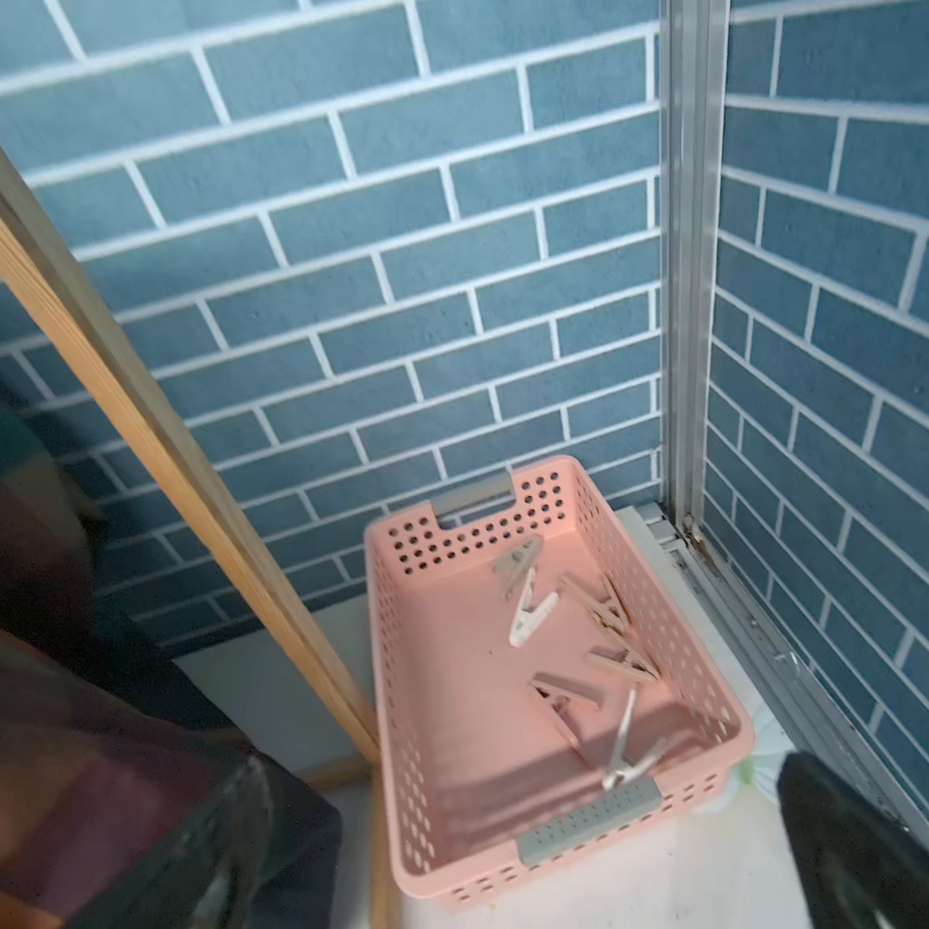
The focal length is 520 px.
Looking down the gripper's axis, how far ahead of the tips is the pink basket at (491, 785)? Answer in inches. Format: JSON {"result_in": 7.2}
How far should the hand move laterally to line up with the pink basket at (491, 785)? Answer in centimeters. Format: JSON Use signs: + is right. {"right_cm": -1.6}
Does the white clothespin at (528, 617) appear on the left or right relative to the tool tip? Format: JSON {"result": "right"}
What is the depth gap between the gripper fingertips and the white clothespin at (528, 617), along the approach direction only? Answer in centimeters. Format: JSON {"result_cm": 30.8}
